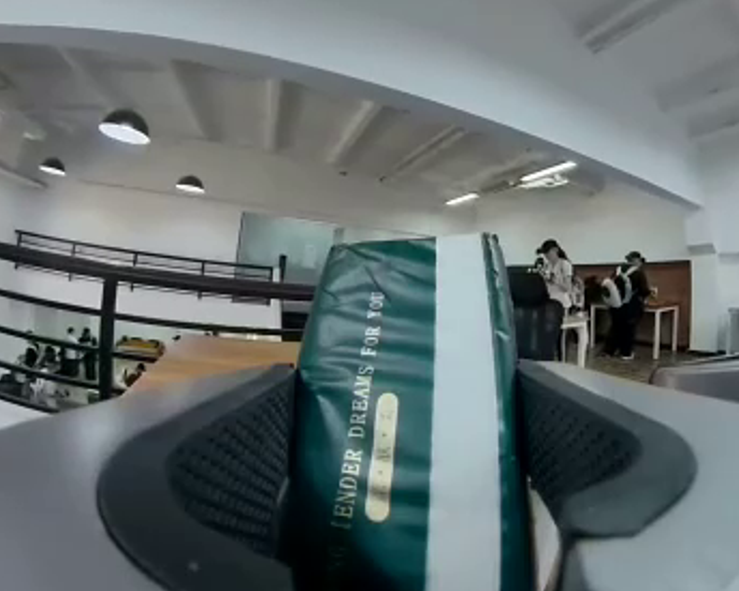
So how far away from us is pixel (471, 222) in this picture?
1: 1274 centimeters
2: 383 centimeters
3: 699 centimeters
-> 3
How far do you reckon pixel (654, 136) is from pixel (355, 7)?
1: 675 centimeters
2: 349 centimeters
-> 2
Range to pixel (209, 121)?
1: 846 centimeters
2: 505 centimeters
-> 2
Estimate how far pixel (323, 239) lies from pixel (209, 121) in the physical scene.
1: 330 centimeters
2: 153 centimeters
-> 1
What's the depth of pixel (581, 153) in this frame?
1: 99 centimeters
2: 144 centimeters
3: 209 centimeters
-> 3
